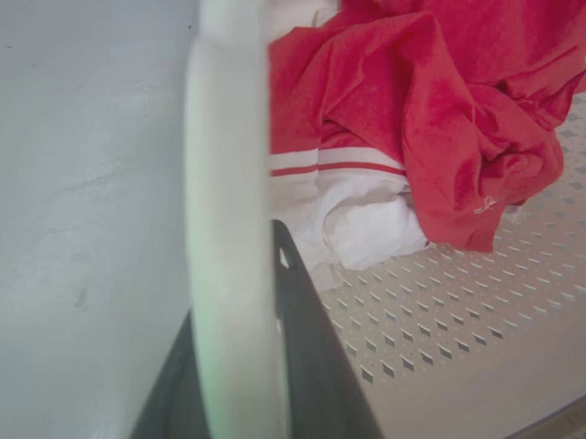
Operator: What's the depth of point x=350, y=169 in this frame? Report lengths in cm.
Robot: 19
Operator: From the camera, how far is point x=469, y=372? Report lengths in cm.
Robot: 18
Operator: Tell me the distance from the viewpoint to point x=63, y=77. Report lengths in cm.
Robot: 17
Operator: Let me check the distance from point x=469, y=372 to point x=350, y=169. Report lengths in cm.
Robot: 14
